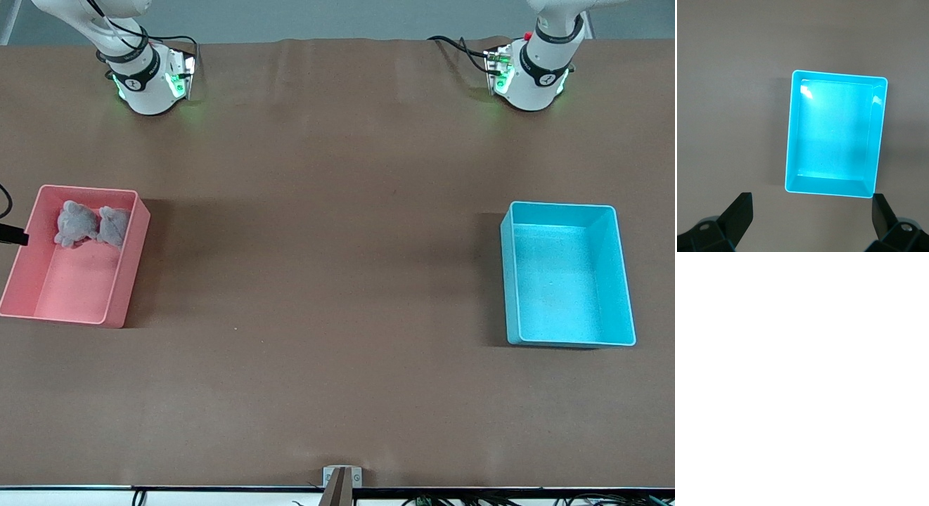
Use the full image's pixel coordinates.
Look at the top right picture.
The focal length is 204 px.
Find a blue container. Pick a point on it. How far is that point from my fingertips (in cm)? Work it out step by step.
Where the fingertips would meet: pixel (812, 205), depth ≈ 16.4 cm
Blue container: pixel (835, 137), depth ≈ 63.0 cm
Forward = object depth − fingertip depth = 63.0 − 16.4 = 46.6 cm
Right of the fingertips ≈ 4.2 cm
Down from the fingertips ≈ -3.3 cm
Total distance = √(forward² + right² + down²) = √(46.6² + 4.2² + (-3.3)²) = 46.9 cm
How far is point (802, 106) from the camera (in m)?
0.617
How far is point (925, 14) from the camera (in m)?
0.592
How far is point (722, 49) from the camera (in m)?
0.596
